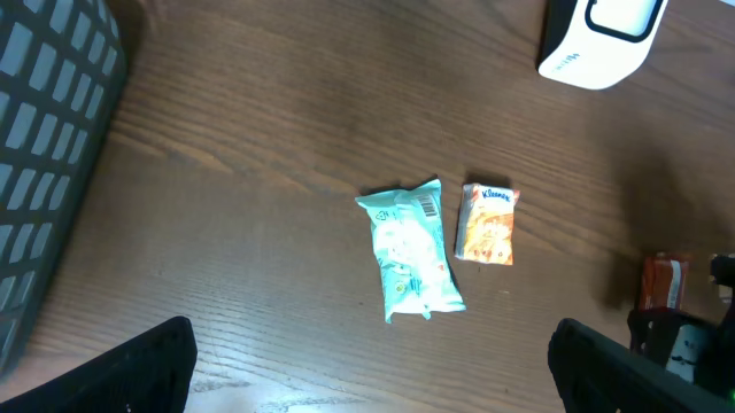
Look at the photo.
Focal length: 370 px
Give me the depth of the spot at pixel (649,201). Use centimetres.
42.0
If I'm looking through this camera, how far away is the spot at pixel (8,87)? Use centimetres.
19.3
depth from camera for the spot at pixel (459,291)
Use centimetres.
37.5
